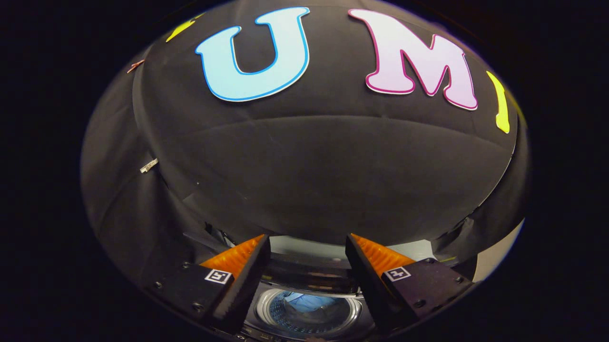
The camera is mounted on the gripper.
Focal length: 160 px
The black cloth booth wall at x=314, y=166 lies at roughly 42.2 centimetres from the camera.
From the black cloth booth wall at x=314, y=166 to the surface at x=245, y=137 it is 21.2 centimetres.
From the viewpoint of this photo, the surface at x=413, y=102 is 25.5 centimetres away.
